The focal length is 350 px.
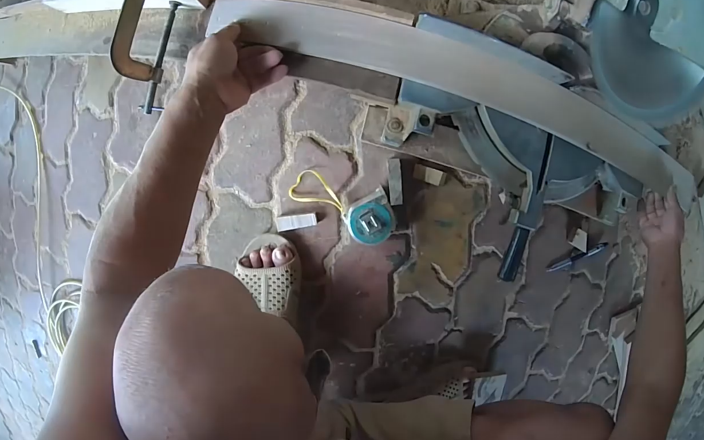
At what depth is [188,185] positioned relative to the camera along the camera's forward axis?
0.333 meters

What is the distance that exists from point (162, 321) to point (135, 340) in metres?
0.021

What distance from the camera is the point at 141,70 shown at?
1.208ft

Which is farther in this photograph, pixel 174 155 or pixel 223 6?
pixel 223 6

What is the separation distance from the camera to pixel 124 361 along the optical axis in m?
0.153

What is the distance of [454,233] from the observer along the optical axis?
0.574 meters

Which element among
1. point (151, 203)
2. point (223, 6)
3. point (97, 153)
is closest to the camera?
point (151, 203)

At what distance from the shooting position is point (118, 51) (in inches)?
12.69

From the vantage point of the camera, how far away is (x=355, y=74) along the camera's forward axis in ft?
1.377

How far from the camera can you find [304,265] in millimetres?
587

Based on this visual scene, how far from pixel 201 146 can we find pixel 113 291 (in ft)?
0.571

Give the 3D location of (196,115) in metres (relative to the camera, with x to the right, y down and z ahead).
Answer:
(-0.156, -0.108, 0.324)

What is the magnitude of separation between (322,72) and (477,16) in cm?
24.9

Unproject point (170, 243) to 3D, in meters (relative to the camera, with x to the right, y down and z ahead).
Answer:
(-0.178, 0.023, 0.317)

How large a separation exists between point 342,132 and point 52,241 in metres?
0.668

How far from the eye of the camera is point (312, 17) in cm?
38.9

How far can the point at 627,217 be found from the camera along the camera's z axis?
570mm

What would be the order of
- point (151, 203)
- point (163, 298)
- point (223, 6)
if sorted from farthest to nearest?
point (223, 6), point (151, 203), point (163, 298)

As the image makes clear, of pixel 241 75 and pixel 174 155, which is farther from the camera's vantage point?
pixel 241 75

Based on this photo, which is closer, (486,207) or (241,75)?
(241,75)

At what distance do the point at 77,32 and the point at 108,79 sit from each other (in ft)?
0.430

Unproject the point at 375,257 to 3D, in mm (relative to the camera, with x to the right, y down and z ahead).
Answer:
(38, 61, 579)

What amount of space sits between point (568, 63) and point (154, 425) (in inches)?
23.57
